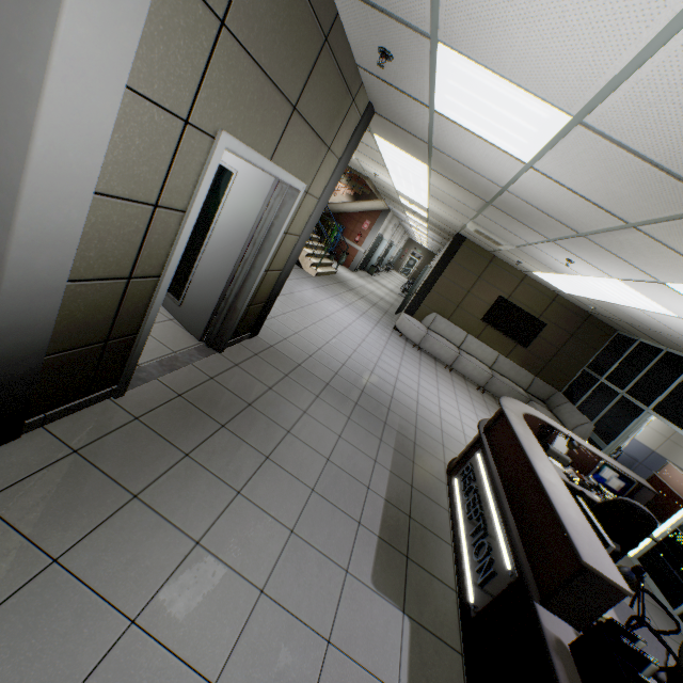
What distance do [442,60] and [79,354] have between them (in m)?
3.06

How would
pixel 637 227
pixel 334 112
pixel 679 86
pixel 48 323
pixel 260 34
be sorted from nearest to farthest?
pixel 679 86 → pixel 48 323 → pixel 260 34 → pixel 637 227 → pixel 334 112

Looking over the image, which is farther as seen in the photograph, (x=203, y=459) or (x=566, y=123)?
(x=203, y=459)

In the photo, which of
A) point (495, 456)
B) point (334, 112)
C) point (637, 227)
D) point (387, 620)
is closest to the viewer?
point (387, 620)

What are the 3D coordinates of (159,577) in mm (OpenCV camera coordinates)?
(-1008, 1309, 1892)

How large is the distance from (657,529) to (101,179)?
803cm

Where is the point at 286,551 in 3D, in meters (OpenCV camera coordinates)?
(-0.39, 1.49, 2.43)

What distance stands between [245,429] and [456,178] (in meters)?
4.20

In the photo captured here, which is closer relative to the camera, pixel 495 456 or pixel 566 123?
pixel 566 123

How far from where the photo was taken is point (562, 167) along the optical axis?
266 centimetres

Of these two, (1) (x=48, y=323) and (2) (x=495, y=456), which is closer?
(1) (x=48, y=323)

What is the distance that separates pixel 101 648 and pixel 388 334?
8.57m

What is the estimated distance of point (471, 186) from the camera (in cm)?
460

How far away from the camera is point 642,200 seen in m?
2.43

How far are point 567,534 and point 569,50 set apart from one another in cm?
272

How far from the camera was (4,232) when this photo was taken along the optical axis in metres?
1.43

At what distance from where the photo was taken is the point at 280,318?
6199 millimetres

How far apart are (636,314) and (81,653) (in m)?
7.97

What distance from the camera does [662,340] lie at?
6.90 metres

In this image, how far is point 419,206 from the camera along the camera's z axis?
9180 mm

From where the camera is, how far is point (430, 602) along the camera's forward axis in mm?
2709

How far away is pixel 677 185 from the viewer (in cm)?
205

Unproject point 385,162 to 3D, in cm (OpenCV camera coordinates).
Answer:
(84, -337, 645)
